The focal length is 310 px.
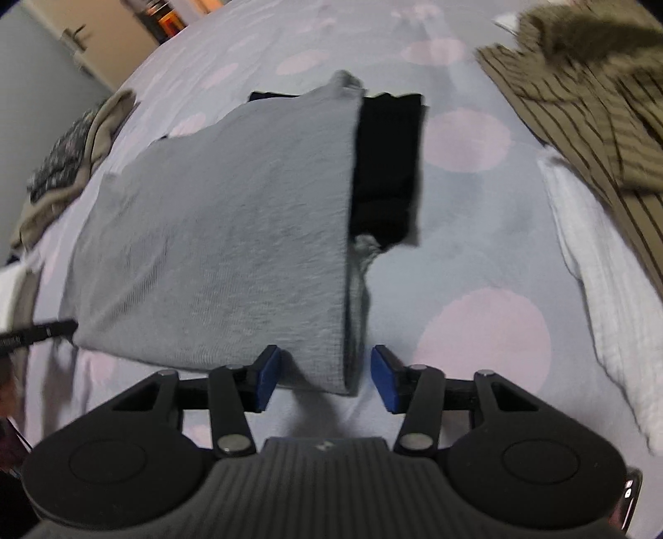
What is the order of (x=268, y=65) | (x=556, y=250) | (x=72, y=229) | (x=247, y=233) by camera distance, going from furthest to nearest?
(x=72, y=229), (x=268, y=65), (x=247, y=233), (x=556, y=250)

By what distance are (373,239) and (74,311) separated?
353 mm

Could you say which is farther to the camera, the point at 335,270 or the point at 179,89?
the point at 179,89

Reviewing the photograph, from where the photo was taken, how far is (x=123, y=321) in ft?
0.783

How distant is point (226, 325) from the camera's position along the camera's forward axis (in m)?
0.193

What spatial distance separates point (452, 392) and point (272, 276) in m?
0.132

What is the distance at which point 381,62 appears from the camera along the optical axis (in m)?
0.266

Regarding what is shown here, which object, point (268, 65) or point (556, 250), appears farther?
point (268, 65)

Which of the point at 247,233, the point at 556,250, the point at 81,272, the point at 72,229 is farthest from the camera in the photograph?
the point at 72,229

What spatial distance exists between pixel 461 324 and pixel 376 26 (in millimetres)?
401

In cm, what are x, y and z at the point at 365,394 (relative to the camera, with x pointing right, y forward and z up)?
(1.9, 15.0, -5.8)

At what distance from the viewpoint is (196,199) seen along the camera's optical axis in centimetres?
24.8

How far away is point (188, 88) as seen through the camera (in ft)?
1.478

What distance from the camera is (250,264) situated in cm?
20.0

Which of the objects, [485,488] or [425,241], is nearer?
[485,488]

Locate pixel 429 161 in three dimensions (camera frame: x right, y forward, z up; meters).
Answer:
(0.069, 0.192, 0.080)

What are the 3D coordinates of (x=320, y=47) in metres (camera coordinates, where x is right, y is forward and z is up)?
(-0.009, 0.330, 0.309)

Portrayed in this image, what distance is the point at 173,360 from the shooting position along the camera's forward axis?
0.201m

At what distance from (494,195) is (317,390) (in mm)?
153

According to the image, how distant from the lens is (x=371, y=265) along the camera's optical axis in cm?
17.8

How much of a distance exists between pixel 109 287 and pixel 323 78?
31.7cm

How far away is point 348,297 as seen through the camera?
0.530 ft

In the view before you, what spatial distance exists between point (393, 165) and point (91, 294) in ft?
1.083
